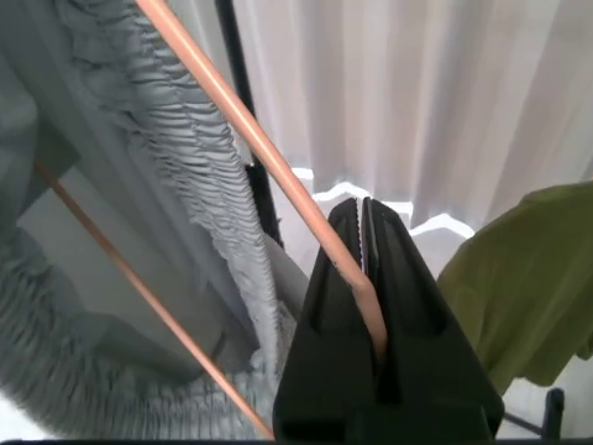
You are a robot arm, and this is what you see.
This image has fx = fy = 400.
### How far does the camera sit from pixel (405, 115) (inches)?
Its depth is about 46.7 in.

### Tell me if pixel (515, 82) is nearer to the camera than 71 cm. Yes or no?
no

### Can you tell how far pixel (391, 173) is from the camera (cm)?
I'd estimate 138.5 cm.

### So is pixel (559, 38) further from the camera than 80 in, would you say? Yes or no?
no

